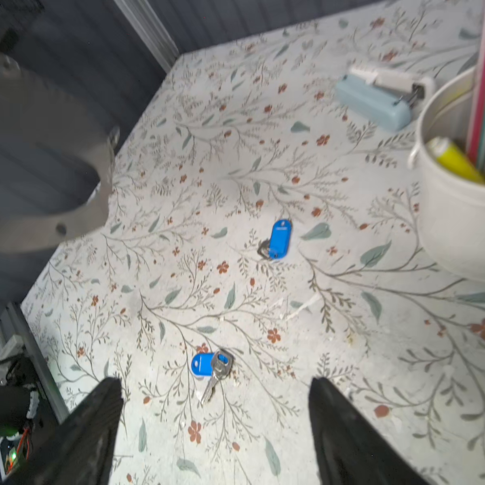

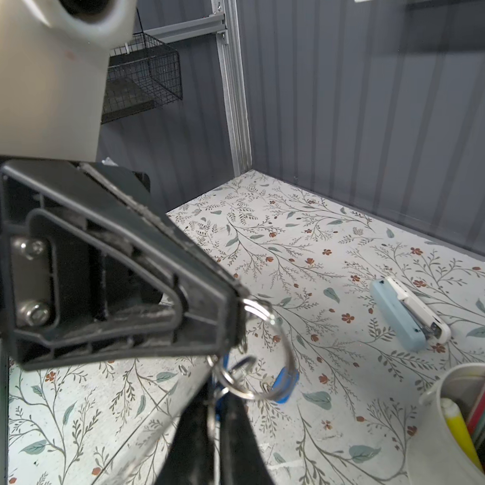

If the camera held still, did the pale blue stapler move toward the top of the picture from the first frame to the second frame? no
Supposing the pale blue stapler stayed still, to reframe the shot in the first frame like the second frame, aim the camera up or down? up
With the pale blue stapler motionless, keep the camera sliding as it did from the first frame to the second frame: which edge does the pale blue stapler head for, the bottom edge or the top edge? the bottom edge
